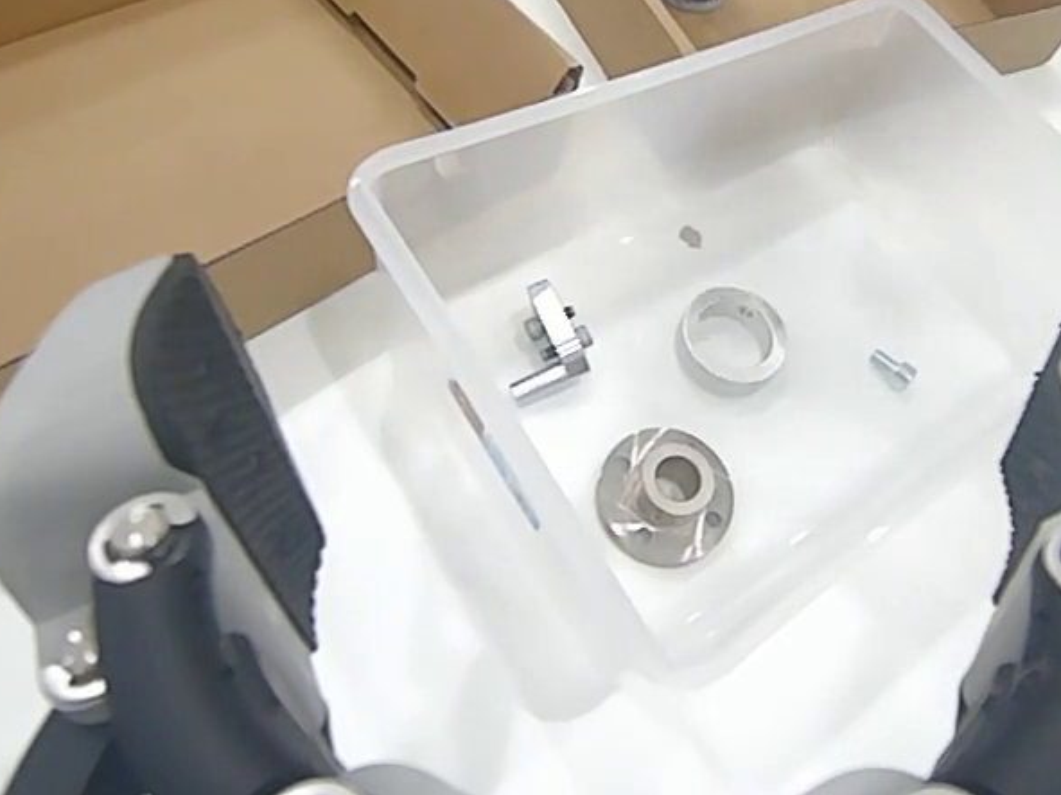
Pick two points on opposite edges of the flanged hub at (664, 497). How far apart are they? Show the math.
True size ≈ 5.7 cm
Endpoints: (664, 428), (664, 569)
Apparent size = 569 − 428 = 141 px
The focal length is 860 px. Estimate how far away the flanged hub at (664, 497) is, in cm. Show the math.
Distance from the camera = focal length × true size / apparent size = 860 × 5.7 / 141 = 34.8 cm
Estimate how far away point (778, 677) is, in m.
0.329
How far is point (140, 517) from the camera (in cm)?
8.9
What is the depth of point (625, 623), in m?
0.243
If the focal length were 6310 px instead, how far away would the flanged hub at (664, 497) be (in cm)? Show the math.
Distance from the camera = focal length × true size / apparent size = 6310 × 5.7 / 141 = 255.1 cm
